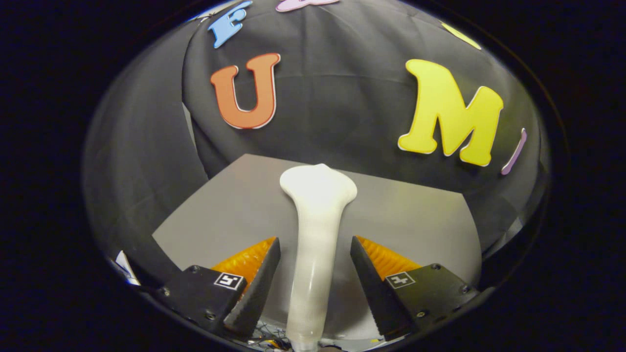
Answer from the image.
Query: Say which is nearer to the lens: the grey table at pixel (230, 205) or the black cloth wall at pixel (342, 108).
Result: grey table
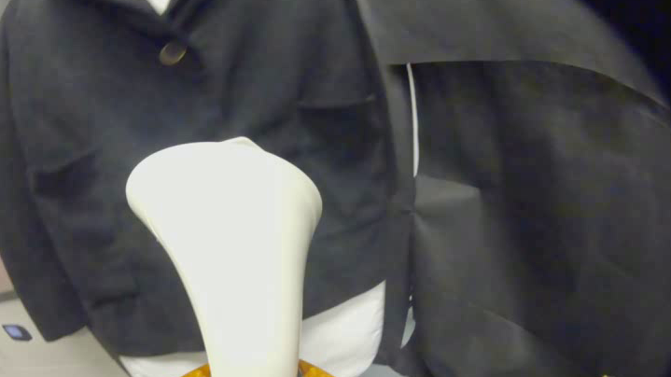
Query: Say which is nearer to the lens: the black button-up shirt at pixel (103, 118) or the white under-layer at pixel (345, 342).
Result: black button-up shirt
